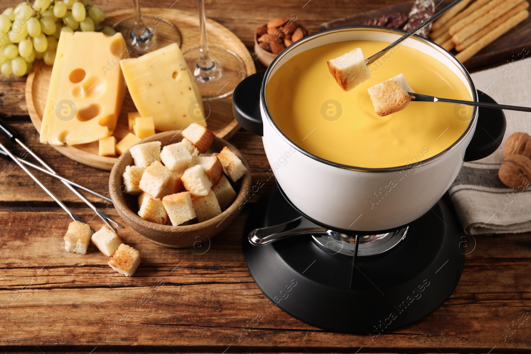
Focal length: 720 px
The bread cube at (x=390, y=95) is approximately 1.0 inches in width.
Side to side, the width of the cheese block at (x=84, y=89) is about 3.4 inches.
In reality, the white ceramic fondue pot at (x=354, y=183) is 8.2 inches wide.
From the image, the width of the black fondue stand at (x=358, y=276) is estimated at 8.5 inches.
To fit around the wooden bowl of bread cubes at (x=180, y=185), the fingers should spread 5.5 inches.
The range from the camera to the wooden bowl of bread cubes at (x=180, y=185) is 28.7 inches.
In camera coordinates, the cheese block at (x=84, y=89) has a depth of 32.9 inches.
